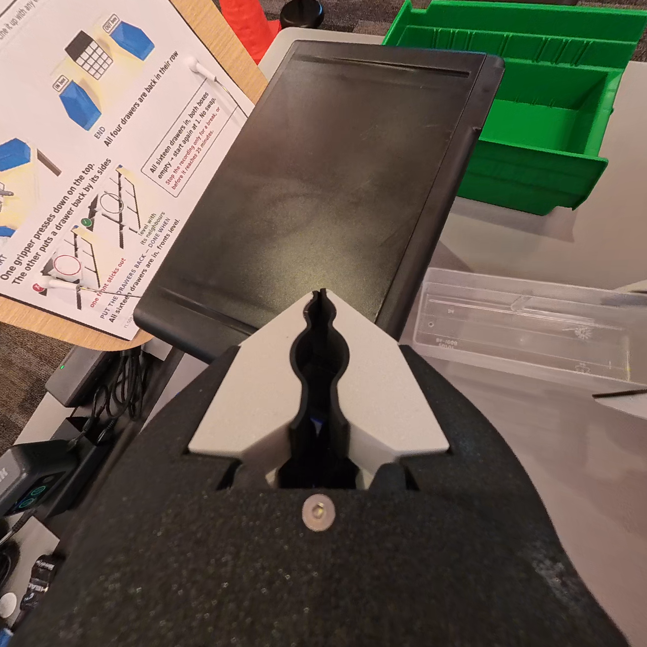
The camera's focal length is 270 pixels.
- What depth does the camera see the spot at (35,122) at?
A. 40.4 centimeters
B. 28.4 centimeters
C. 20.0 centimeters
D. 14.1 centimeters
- C
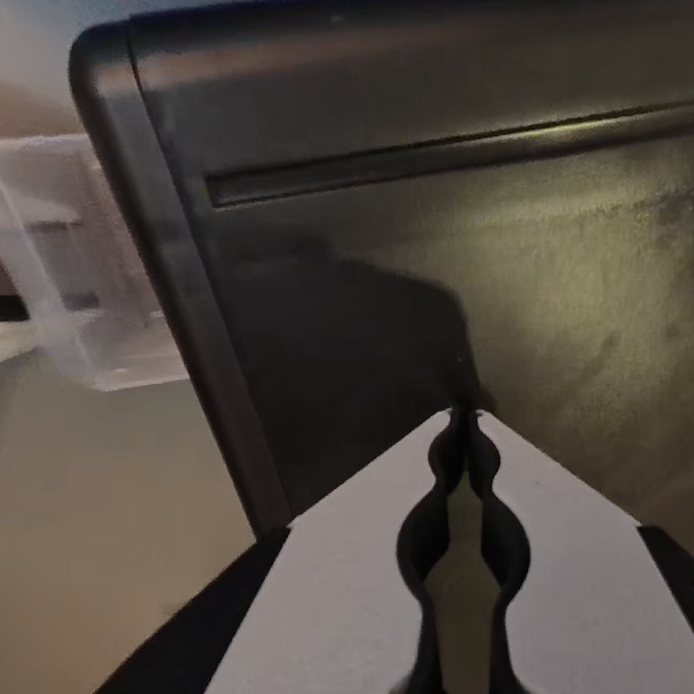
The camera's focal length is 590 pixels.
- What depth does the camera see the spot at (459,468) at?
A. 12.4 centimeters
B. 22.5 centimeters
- A
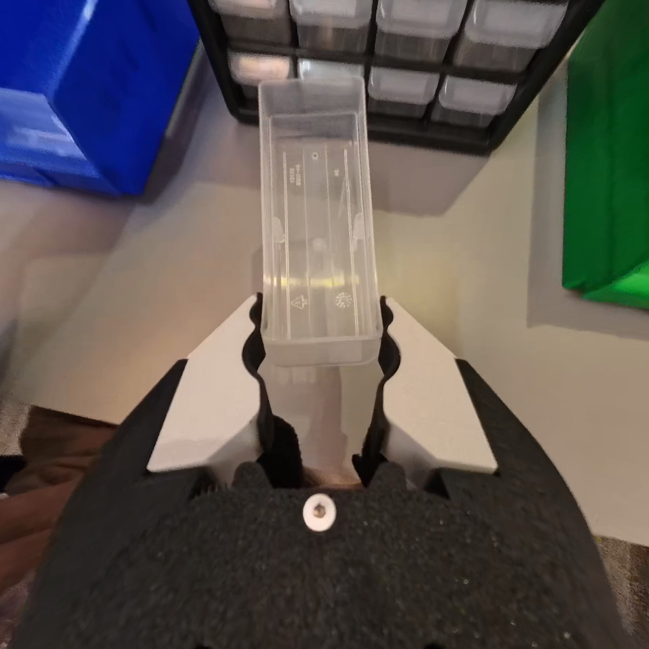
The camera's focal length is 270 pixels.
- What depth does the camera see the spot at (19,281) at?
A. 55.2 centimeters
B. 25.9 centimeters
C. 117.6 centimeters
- B
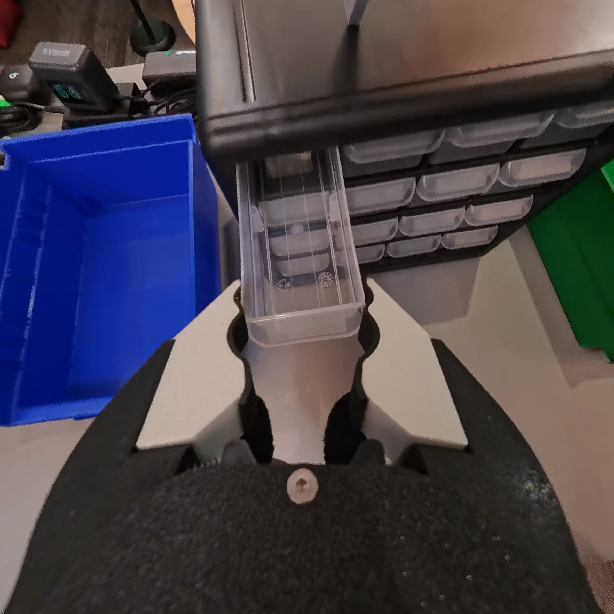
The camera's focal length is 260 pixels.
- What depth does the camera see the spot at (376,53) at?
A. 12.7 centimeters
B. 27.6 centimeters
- A
